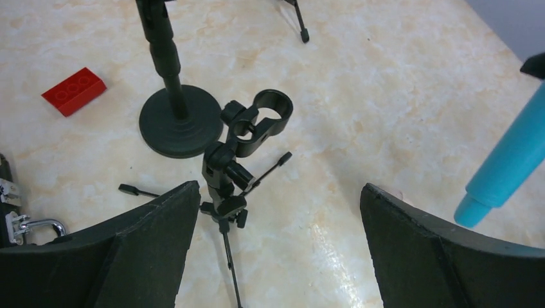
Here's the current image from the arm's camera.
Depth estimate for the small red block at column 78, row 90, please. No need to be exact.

about 36 centimetres

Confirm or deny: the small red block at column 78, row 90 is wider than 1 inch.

yep

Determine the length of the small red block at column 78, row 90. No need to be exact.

about 6 centimetres

